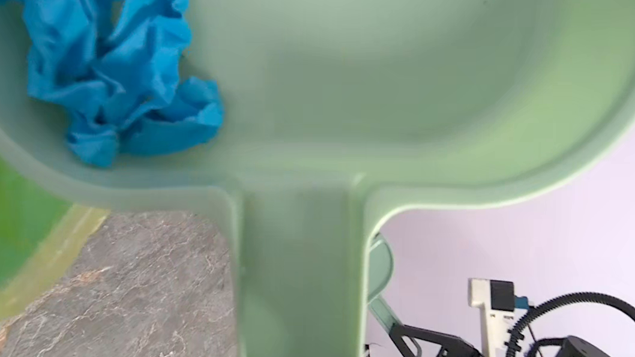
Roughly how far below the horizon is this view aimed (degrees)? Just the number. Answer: 30
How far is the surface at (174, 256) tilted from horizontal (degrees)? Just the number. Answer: 0
